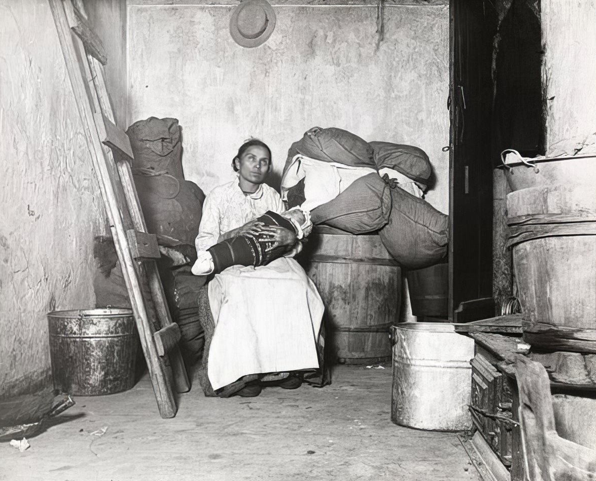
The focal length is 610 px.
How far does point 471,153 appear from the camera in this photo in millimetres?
3837

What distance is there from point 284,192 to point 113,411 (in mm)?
2387

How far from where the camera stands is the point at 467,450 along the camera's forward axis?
2.62 metres

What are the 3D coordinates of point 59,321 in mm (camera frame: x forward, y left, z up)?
(3597, 1400, -478)

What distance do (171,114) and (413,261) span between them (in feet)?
8.63

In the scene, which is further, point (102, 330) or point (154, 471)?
point (102, 330)

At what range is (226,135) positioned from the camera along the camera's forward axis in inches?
224

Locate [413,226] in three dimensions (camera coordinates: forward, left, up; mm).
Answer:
(4598, -864, 106)

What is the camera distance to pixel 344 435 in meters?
2.91

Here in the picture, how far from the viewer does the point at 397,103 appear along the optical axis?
569 cm

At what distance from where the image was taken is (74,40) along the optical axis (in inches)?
134

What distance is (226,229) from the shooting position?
163 inches

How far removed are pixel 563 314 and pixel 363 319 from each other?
2.81 m

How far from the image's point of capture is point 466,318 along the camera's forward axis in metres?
3.48

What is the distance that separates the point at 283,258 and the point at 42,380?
65.4 inches

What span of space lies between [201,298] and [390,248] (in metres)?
1.52

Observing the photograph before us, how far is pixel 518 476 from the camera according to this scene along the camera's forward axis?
6.51 ft

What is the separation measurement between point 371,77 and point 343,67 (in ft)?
0.90

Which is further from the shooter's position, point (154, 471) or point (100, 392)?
point (100, 392)

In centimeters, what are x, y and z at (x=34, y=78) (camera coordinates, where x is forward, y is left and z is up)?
(362, 156, 96)

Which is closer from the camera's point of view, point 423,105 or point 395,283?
point 395,283

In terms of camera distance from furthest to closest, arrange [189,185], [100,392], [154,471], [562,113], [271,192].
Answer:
[189,185], [271,192], [100,392], [154,471], [562,113]

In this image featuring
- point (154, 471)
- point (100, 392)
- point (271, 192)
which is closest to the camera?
point (154, 471)
